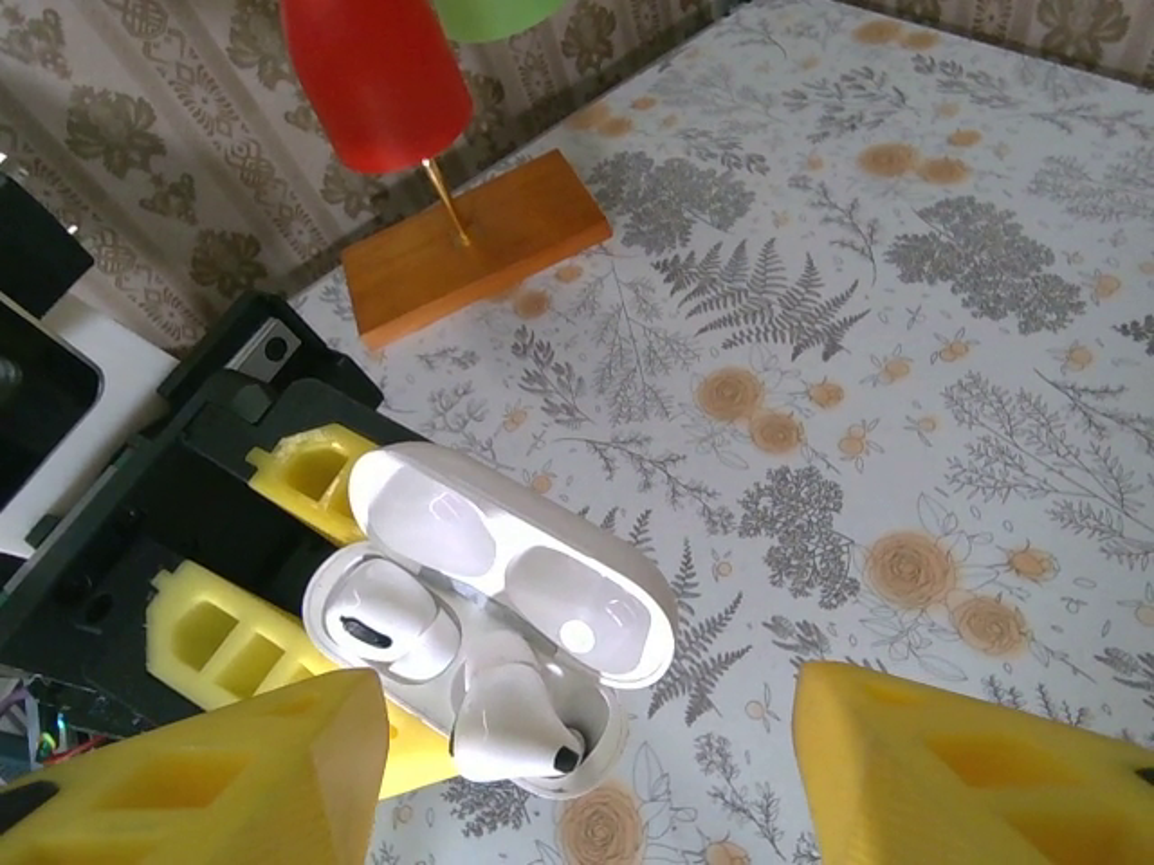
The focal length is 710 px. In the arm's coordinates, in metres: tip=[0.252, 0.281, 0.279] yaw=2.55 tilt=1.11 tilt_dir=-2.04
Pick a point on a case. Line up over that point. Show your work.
Case: at (507, 559)
Where the gripper would land: (628, 744)
Offset right in the picture ≈ -0.013 m
Offset up in the picture ≈ 0.024 m
Picture right, in the arm's axes = (cos(yaw), sin(yaw)) = (cos(2.55), sin(2.55)) = (-0.830, 0.558)
Picture up, in the arm's axes = (-sin(yaw), cos(yaw)) = (-0.558, -0.830)
Move = offset right × picture right + offset up × picture up = -0.013 × (-0.830, 0.558) + 0.024 × (-0.558, -0.830) = (-0.003, -0.027) m
New position = tip + move = (0.252, 0.281) + (-0.003, -0.027) = (0.249, 0.254) m
Length of the move = √((-0.003)² + (-0.027)²) = 0.027 m
Already lined up (within 0.02 m)? 0.027 ≥ 0.02, so no
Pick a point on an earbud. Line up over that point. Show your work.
Earbud: at (383, 617)
Where the gripper would land: (628, 744)
Offset right in the picture ≈ -0.034 m
Offset up in the picture ≈ 0.016 m
Picture right, in the arm's axes = (cos(yaw), sin(yaw)) = (cos(2.55), sin(2.55)) = (-0.830, 0.558)
Picture up, in the arm's axes = (-sin(yaw), cos(yaw)) = (-0.558, -0.830)
Move = offset right × picture right + offset up × picture up = -0.034 × (-0.830, 0.558) + 0.016 × (-0.558, -0.830) = (0.019, -0.032) m
New position = tip + move = (0.252, 0.281) + (0.019, -0.032) = (0.271, 0.249) m
Length of the move = √(0.019² + (-0.032)²) = 0.037 m
Already lined up (within 0.02 m)? 0.037 ≥ 0.02, so no
